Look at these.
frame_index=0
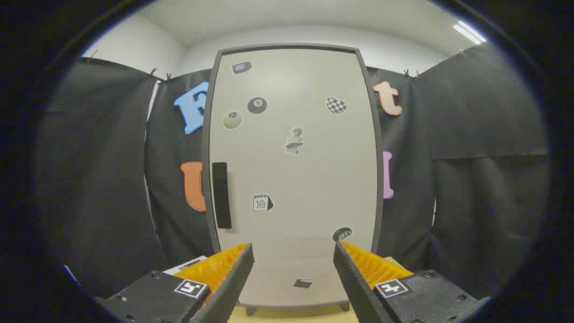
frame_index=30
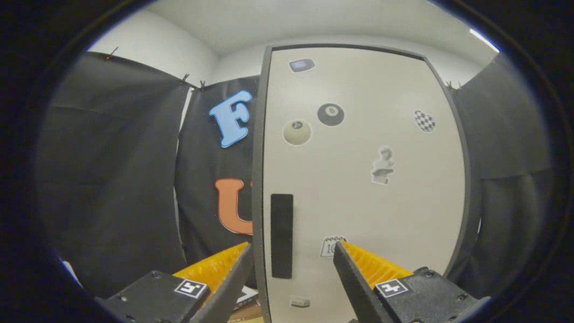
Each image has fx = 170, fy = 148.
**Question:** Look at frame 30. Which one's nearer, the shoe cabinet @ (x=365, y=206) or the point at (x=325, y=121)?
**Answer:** Of the shoe cabinet @ (x=365, y=206) and the point at (x=325, y=121), nearest the camera position is the shoe cabinet @ (x=365, y=206).

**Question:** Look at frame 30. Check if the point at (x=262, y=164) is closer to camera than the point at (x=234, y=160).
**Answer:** yes

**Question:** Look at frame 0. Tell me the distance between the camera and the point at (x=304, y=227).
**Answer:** The range from the camera to the point at (x=304, y=227) is 34.4 centimetres.

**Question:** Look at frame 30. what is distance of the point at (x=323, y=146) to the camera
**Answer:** Relative to the camera, the point at (x=323, y=146) sits at a depth of 25.8 centimetres.

